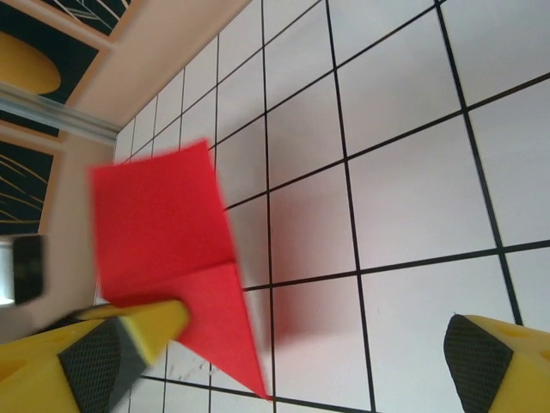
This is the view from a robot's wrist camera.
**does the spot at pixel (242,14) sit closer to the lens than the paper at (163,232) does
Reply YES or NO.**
NO

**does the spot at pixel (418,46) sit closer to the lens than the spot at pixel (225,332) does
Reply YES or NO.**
NO

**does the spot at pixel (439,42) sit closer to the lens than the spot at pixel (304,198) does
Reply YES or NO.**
YES

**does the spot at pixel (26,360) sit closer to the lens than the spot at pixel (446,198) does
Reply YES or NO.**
YES

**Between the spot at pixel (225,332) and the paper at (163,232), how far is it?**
3.2 in

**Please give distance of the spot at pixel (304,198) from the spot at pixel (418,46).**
6.3 in

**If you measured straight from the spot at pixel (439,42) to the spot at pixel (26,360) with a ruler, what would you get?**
12.1 in

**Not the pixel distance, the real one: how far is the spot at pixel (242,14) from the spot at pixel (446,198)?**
16.1 in

